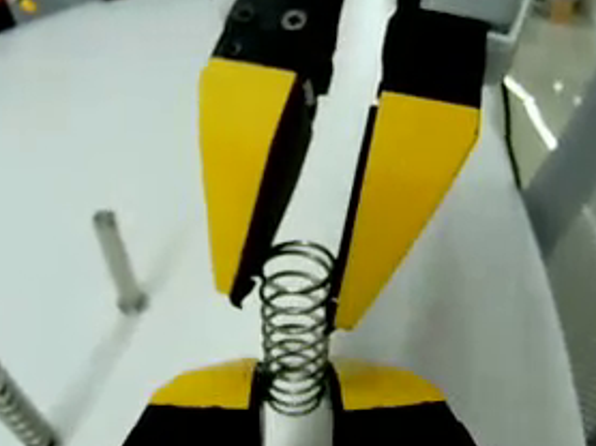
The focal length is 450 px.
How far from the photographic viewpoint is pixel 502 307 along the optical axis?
0.215 metres

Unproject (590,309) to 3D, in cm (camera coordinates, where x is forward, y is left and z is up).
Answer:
(21.7, -16.4, -5.6)

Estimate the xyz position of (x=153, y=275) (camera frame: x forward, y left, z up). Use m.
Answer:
(0.247, 0.081, -0.031)

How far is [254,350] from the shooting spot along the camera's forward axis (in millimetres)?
206

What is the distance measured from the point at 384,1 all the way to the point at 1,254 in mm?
985

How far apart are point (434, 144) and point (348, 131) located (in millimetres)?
312

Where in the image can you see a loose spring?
(294, 305)

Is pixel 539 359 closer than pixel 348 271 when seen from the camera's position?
No

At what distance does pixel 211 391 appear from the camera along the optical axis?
0.092 metres

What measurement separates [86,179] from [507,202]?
1.036ft

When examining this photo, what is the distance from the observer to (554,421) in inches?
6.24

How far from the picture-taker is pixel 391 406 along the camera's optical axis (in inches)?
3.31

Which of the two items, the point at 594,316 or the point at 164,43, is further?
the point at 164,43

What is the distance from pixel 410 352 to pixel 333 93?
328 mm

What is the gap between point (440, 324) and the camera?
0.212 m

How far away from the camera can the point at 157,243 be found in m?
0.270

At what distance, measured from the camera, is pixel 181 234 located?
10.95 inches

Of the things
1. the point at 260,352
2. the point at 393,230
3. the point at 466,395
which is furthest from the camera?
the point at 260,352

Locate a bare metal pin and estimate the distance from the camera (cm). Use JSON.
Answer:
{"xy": [116, 262], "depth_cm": 20.6}
